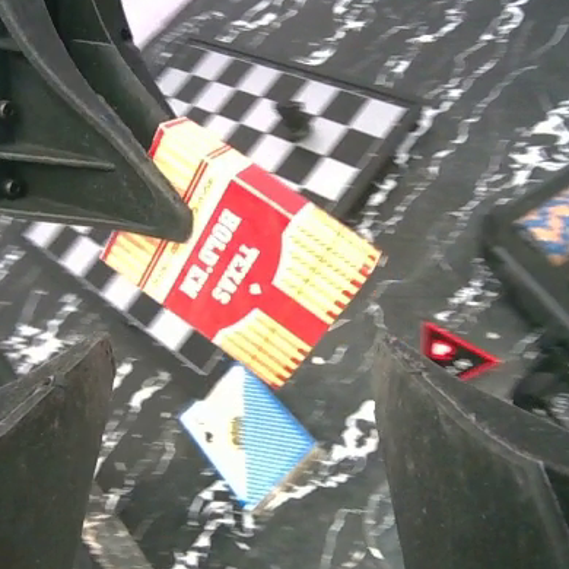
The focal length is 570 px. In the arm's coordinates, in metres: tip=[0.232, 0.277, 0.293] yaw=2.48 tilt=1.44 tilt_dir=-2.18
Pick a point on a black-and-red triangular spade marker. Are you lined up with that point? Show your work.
Black-and-red triangular spade marker: pixel (444, 347)
Going straight down, the gripper lands at: (405, 516)
Offset right in the picture: about 0.044 m
Offset up in the picture: about 0.106 m
Picture right, in the arm's axes = (cos(yaw), sin(yaw)) = (cos(2.48), sin(2.48)) = (-0.789, 0.614)
Picture up, in the arm's axes = (-sin(yaw), cos(yaw)) = (-0.614, -0.789)
Move = offset right * picture right + offset up * picture up = 0.044 * (-0.789, 0.614) + 0.106 * (-0.614, -0.789) = (-0.100, -0.057) m
New position = tip + move = (0.232, 0.277) + (-0.100, -0.057) = (0.132, 0.220) m
Length of the move = sqrt((-0.100)^2 + (-0.057)^2) = 0.115 m
Lined up (within 0.02 m)? 0.115 >= 0.02, so no
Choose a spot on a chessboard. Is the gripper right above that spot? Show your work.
Chessboard: pixel (327, 134)
Going straight down, the gripper lands at: (405, 516)
Offset right in the picture: about -0.018 m
Offset up in the picture: about 0.317 m
Picture right, in the arm's axes = (cos(yaw), sin(yaw)) = (cos(2.48), sin(2.48)) = (-0.789, 0.614)
Picture up, in the arm's axes = (-sin(yaw), cos(yaw)) = (-0.614, -0.789)
Move = offset right * picture right + offset up * picture up = -0.018 * (-0.789, 0.614) + 0.317 * (-0.614, -0.789) = (-0.180, -0.261) m
New position = tip + move = (0.232, 0.277) + (-0.180, -0.261) = (0.052, 0.016) m
Length of the move = sqrt((-0.180)^2 + (-0.261)^2) = 0.317 m
Lined up (within 0.02 m)? 0.317 >= 0.02, so no
